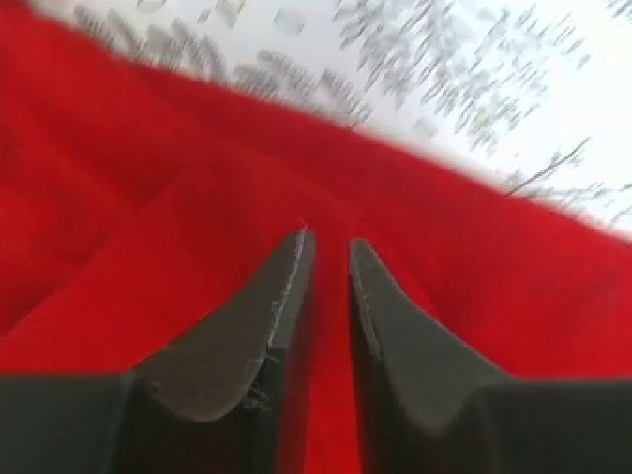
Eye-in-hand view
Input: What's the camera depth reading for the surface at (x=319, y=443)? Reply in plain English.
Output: Approximately 209 mm.
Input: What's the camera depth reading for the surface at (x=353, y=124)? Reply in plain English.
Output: Approximately 201 mm.
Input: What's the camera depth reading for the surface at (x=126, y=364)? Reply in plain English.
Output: Approximately 212 mm.
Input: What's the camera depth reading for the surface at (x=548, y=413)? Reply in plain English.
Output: Approximately 34 mm.
